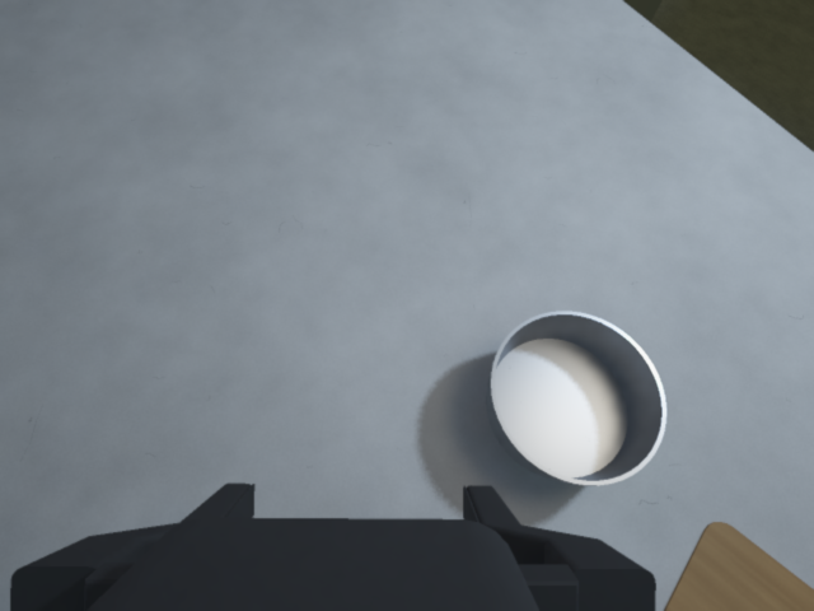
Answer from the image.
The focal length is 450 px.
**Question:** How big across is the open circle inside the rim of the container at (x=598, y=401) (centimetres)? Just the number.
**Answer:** 7

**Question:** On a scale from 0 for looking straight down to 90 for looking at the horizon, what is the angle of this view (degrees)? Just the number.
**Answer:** 25

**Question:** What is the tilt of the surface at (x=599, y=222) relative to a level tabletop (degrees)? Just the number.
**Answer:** 0

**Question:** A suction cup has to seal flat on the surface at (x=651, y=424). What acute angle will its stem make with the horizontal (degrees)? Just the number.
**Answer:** 5

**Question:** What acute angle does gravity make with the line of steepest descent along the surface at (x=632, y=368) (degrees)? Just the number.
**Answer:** 7

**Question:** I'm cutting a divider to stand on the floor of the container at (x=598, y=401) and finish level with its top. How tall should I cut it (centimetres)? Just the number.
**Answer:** 2

